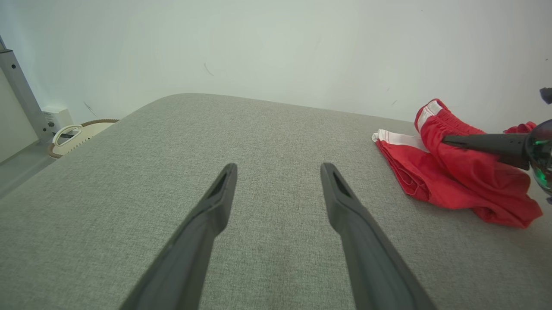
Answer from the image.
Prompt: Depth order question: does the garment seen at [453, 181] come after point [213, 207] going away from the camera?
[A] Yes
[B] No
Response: [A] Yes

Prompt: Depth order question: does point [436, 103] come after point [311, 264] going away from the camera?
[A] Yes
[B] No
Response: [A] Yes

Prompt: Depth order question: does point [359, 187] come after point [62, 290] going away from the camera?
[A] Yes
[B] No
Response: [A] Yes

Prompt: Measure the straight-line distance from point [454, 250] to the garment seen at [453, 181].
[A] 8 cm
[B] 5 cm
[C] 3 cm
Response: [A] 8 cm

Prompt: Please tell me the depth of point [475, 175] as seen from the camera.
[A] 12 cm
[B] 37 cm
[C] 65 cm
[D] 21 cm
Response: [D] 21 cm

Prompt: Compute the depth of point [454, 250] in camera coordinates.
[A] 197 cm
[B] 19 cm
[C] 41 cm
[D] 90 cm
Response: [B] 19 cm

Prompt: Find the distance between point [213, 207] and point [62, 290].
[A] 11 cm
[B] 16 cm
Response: [B] 16 cm

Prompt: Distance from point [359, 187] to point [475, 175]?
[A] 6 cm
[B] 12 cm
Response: [B] 12 cm

